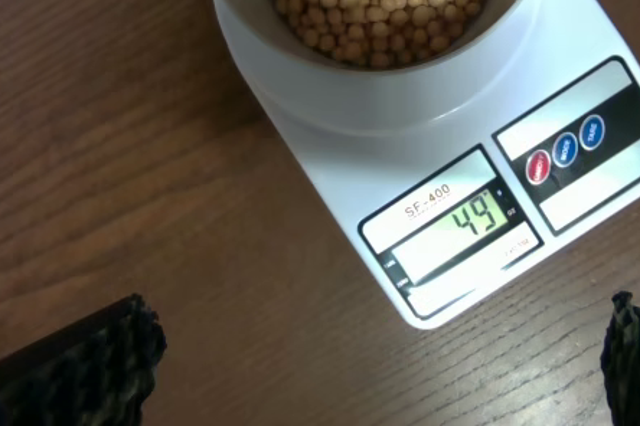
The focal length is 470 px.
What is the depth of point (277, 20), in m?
0.185
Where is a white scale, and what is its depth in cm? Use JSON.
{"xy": [463, 193], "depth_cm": 21.1}
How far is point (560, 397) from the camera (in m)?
0.227
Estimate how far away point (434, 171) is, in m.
0.209
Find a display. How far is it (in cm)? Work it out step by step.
Position in the image: (476, 219)
Endpoints: (403, 266), (497, 205)
Apparent span = √((497 - 403)² + (266 - 205)²) = 112 px
Real span ≈ 5.1 cm
Depth = focal length · real span / apparent span = 470 · 5.1 / 112 = 21.4 cm
